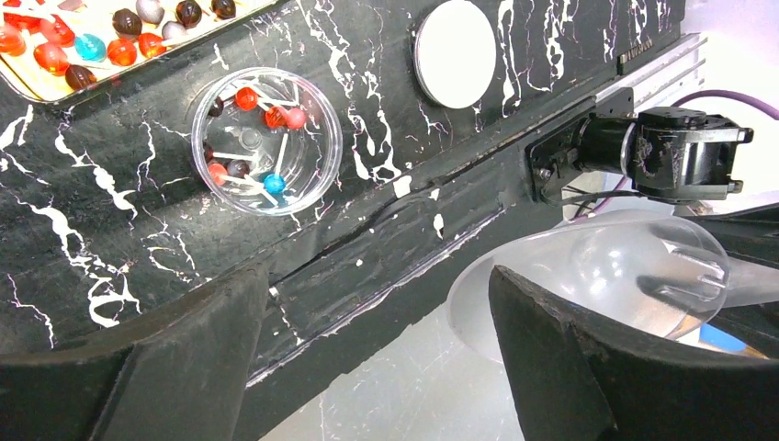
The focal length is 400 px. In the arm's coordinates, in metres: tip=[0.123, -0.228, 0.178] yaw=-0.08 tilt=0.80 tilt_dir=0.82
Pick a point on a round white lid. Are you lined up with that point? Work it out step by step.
Round white lid: pixel (457, 52)
Spot straight below the gripper: (257, 196)
Error right in the image ≈ 0.176 m
Error up in the image ≈ 0.105 m
Image right, in the arm's axes = (cos(yaw), sin(yaw)) = (cos(-0.08), sin(-0.08)) = (0.997, -0.080)
Image up, in the arm's axes = (-sin(yaw), cos(yaw)) = (0.080, 0.997)
Move = error right × image right + error up × image up = 0.176 × (0.997, -0.080) + 0.105 × (0.080, 0.997) = (0.184, 0.091) m
New position = tip + move = (0.123, -0.228) + (0.184, 0.091) = (0.307, -0.137) m
Distance to move = √(0.184² + 0.091²) = 0.205 m
Lined up (within 0.02 m)? 0.205 ≥ 0.02, so no
